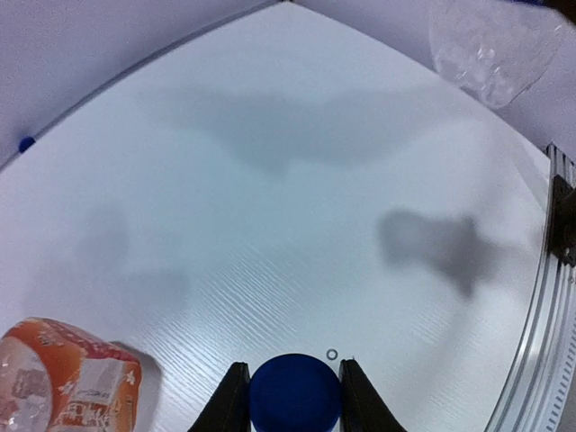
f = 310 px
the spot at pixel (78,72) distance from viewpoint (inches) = 14.9
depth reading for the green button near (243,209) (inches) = Green button not found.
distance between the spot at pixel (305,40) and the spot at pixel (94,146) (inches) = 16.8
